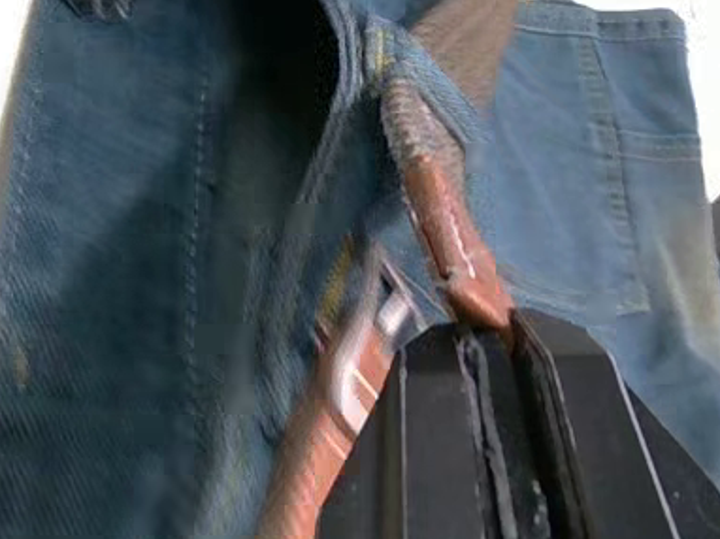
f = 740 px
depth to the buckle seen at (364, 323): 152 mm
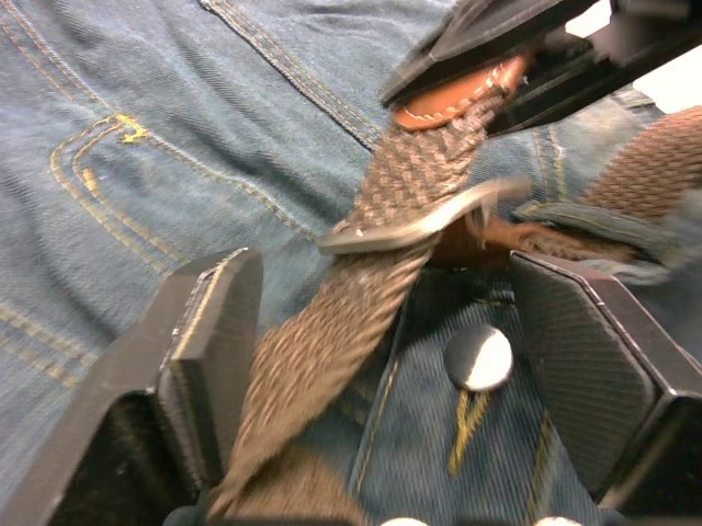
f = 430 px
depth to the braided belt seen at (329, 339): 100 mm
